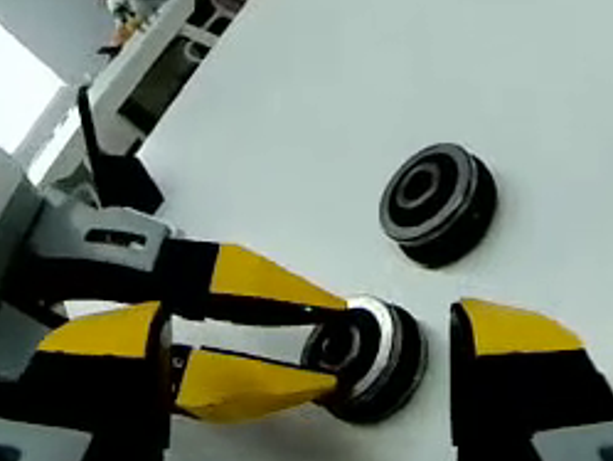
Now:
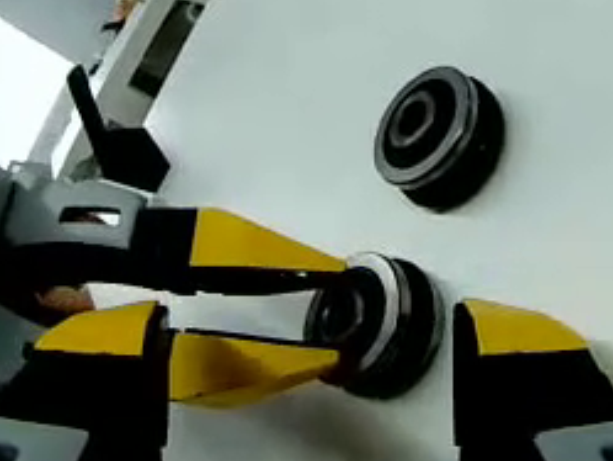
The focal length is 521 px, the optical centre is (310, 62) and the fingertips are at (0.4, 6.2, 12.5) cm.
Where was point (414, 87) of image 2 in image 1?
[422, 158]
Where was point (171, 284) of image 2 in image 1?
[184, 309]
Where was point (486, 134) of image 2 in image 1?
[480, 205]
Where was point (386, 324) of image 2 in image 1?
[379, 357]
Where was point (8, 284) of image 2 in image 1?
[26, 290]
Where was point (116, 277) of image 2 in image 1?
[135, 297]
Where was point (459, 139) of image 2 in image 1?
[457, 207]
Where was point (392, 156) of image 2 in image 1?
[396, 216]
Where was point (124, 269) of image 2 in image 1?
[144, 290]
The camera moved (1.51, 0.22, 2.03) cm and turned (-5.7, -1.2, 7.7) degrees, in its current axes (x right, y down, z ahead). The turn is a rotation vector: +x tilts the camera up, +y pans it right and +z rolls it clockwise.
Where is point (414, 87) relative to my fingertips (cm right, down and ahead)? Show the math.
Match in image 1: (422, 158)
Lens distortion: too large to triangulate
Depth by eye ≈ 17.0 cm
Right of the camera = (x - centre x) * depth / focal length = (414 - 310) * 17.0 / 521 = 3.4 cm
Down from the camera = (y - centre y) * depth / focal length = (87 - 62) * 17.0 / 521 = 0.8 cm
From the fingertips = (right, down, depth) - fingertips = (3.4, 0.8, 17.0) - (0.4, 6.2, 12.5) = (3.0, -5.4, 4.5) cm
Would the fingertips close on that exact spot? no
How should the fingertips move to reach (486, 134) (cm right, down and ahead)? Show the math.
Match in image 1: (480, 205)
Lens distortion: too large to triangulate
Depth by eye ≈ 14.4 cm
Right of the camera ≈ 5.1 cm
Down from the camera ≈ 2.1 cm
From the fingertips = (right, down, depth) - fingertips = (5.1, 2.1, 14.4) - (0.4, 6.2, 12.5) = (4.7, -4.1, 1.9) cm
Would the fingertips close on that exact spot? no
